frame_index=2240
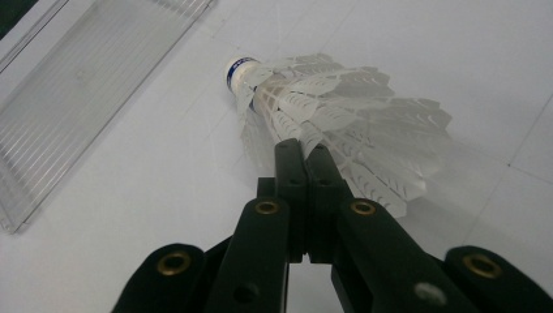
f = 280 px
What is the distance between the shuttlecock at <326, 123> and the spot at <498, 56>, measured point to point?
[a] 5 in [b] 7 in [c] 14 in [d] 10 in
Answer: a
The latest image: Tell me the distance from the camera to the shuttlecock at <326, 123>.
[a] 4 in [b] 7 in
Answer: a
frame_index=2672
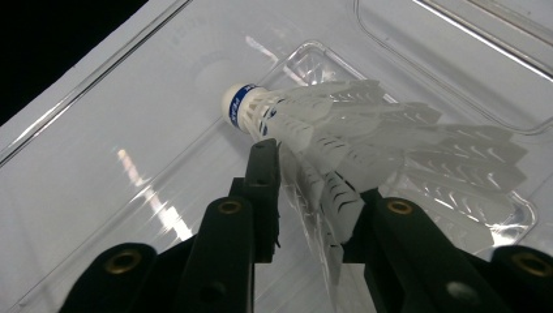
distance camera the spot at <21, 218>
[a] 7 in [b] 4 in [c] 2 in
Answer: a
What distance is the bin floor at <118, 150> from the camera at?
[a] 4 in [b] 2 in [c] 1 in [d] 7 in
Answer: d
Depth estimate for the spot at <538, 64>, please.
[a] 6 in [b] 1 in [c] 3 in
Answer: a
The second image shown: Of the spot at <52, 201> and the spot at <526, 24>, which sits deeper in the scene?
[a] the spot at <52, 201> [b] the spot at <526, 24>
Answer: a
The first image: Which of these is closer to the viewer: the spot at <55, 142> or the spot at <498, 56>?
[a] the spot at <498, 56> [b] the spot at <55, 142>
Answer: a
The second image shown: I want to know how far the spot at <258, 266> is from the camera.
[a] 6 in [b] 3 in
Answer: a
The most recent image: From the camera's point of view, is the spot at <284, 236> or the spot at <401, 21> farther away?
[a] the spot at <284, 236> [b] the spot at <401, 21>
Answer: b
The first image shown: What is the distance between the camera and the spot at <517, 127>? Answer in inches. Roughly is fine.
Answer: 5 in
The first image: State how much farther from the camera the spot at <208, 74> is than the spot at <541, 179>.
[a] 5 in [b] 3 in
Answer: b
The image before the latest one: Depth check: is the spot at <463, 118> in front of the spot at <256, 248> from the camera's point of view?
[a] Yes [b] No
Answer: b
